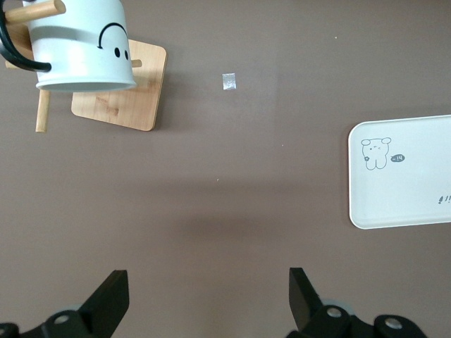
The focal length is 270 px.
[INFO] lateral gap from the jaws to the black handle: left 153 millimeters
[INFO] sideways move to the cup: left 120 millimeters
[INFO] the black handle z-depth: 227 millimeters
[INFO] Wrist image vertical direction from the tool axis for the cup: up
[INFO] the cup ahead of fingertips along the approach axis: 90 millimeters
